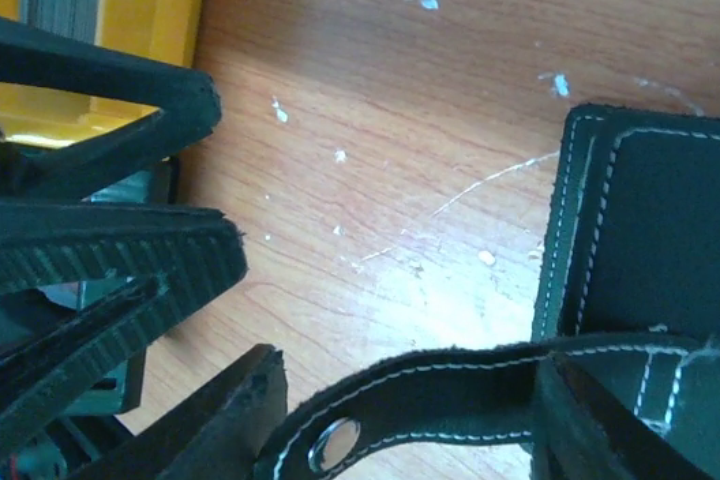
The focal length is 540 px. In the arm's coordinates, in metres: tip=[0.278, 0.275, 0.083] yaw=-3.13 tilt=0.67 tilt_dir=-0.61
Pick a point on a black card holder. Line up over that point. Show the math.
Black card holder: at (697, 228)
Where the gripper would land: (415, 370)
Error right in the picture ≈ 0.039 m
Error up in the picture ≈ 0.021 m
Picture right, in the arm's axes = (cos(yaw), sin(yaw)) = (cos(-3.13), sin(-3.13)) = (-1.000, -0.012)
Picture up, in the arm's axes = (-sin(yaw), cos(yaw)) = (0.012, -1.000)
Move = error right × picture right + error up × picture up = 0.039 × (-1.000, -0.012) + 0.021 × (0.012, -1.000) = (-0.039, -0.021) m
Goal = tip + move = (0.278, 0.275) + (-0.039, -0.021) = (0.239, 0.254) m
Length of the move = √((-0.039)² + (-0.021)²) = 0.044 m
Lined up before moving (within 0.02 m)? 0.044 ≥ 0.02, so no
